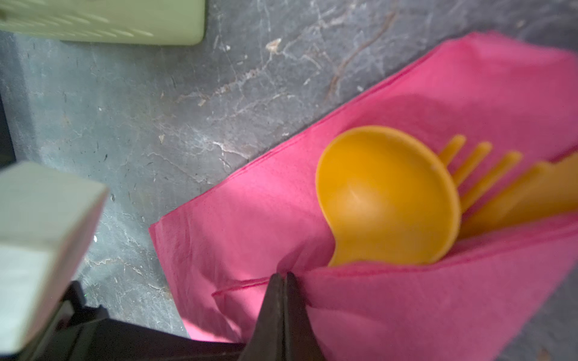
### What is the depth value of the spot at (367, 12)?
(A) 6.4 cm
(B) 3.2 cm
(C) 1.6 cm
A

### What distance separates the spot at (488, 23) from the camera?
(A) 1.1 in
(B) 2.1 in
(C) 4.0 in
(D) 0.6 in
B

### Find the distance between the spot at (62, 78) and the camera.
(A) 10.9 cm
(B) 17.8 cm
B

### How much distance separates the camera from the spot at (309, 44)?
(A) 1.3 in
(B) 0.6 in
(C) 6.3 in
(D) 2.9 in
D

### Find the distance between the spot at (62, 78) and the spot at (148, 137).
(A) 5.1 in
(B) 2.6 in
A

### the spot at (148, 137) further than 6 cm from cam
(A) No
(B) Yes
B

